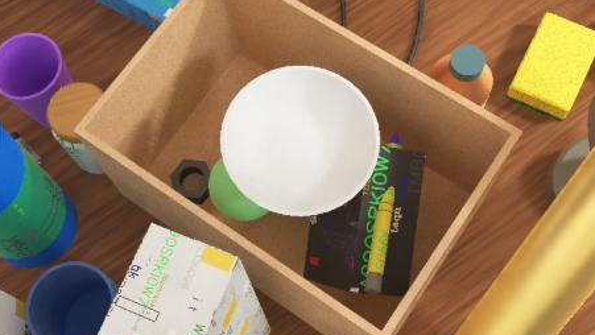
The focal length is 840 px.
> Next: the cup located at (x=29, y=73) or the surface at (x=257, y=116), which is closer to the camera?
The surface at (x=257, y=116)
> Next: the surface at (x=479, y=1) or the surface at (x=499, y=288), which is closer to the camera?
The surface at (x=499, y=288)
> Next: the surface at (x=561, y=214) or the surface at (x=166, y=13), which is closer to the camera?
The surface at (x=561, y=214)
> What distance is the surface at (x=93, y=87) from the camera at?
77.2 cm
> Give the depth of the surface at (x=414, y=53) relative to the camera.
87.4 cm
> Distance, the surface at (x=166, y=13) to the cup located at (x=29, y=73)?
15.2 cm
